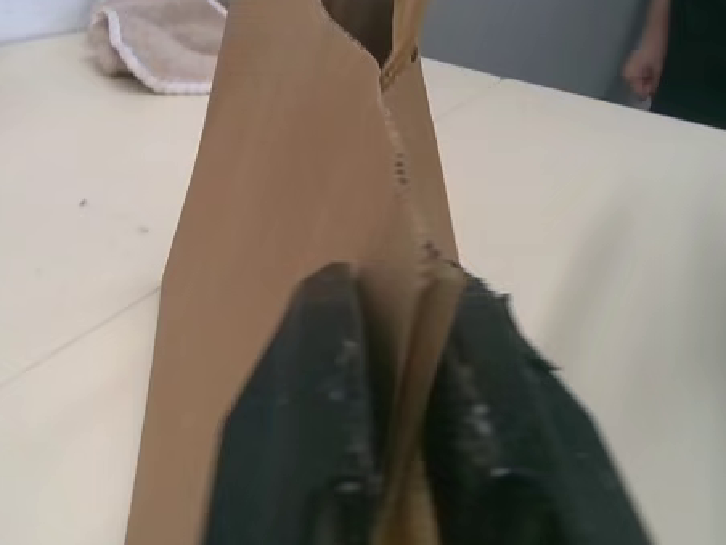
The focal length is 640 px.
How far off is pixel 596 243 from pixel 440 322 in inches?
12.90

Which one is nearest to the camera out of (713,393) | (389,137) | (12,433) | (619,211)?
(389,137)

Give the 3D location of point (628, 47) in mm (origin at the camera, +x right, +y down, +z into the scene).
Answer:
(388, -330, 918)

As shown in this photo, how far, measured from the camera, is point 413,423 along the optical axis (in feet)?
0.227

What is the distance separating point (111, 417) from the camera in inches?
8.94

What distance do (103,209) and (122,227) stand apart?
2.4 cm

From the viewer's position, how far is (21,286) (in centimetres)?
28.1

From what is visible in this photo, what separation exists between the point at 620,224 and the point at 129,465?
0.314 meters

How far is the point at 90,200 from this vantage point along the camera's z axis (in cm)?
34.9

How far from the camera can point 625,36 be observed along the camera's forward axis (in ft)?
2.997

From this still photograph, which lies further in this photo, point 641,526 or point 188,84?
point 188,84

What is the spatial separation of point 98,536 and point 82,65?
46.4 centimetres

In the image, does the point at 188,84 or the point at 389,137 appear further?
the point at 188,84

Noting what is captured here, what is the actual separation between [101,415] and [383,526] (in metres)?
0.186

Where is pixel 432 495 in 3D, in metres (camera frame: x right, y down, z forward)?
(0.007, 0.023, 0.068)

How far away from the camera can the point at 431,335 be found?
0.069 metres

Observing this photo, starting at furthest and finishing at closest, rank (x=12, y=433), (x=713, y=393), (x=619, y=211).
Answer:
(x=619, y=211) → (x=713, y=393) → (x=12, y=433)

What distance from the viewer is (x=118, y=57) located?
0.501m

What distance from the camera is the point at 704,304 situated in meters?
0.329

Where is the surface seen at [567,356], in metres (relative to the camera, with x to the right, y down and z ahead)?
(0.089, 0.036, 0.283)

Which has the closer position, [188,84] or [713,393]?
[713,393]

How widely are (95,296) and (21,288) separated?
1.35 inches

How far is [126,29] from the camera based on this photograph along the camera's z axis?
509 millimetres
